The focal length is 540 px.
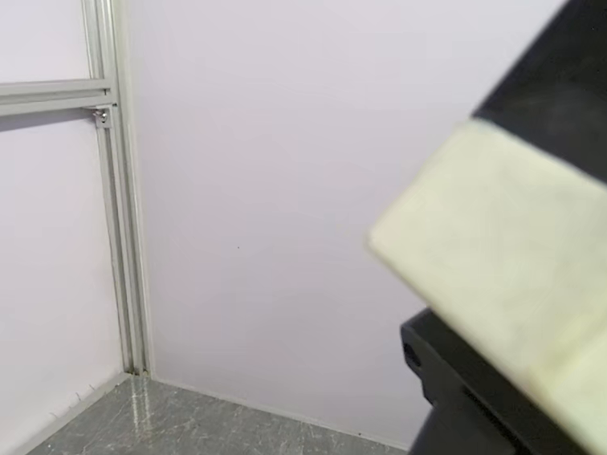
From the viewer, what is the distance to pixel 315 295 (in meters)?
0.70

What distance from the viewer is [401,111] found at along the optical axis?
2.027ft

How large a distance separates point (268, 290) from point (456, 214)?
2.201 feet

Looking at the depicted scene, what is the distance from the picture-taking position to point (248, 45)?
2.197 feet

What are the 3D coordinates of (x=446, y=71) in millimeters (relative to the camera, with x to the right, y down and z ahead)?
(145, -149, 594)

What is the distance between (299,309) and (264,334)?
0.07 meters

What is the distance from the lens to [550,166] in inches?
2.44

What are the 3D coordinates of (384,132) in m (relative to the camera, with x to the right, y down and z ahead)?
(0.088, -0.097, 0.629)

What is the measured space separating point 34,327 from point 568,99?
2.358 ft

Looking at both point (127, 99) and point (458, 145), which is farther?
point (127, 99)

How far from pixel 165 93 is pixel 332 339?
37.6 cm

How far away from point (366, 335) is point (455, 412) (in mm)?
573

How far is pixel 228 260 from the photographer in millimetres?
743

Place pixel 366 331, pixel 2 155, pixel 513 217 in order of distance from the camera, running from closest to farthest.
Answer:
pixel 513 217
pixel 2 155
pixel 366 331

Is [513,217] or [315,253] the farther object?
[315,253]

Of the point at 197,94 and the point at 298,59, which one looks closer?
the point at 298,59

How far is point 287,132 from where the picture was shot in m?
0.67

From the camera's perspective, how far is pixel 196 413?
698 millimetres

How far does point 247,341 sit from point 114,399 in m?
0.20

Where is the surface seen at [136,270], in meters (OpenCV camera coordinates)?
(-0.255, 0.062, 0.800)

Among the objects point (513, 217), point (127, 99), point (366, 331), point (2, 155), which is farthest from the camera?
point (127, 99)

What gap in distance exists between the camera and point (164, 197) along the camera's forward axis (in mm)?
761

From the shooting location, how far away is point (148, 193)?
0.77m
